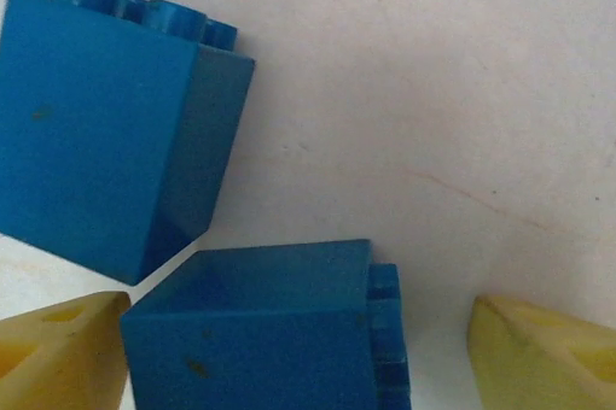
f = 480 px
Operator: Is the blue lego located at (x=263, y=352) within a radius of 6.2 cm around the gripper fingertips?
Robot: Yes.
